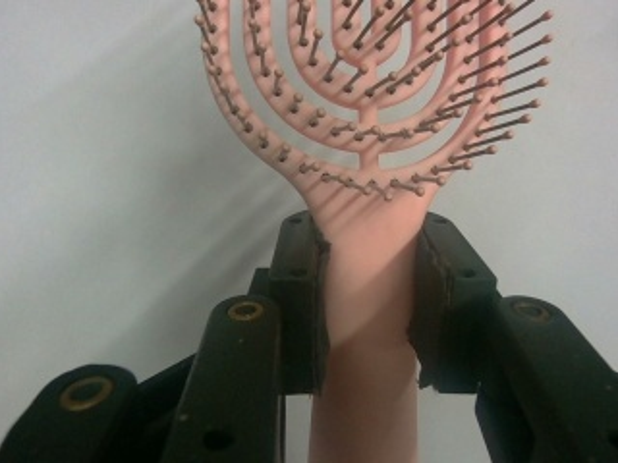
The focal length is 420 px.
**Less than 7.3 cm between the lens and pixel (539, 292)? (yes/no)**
No

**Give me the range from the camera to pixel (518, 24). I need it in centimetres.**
21.2 cm

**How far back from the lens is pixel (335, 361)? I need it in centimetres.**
9.0 cm

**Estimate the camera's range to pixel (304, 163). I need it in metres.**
0.081 m

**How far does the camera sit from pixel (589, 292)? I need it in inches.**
7.1 in

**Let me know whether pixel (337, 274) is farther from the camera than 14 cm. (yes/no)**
No

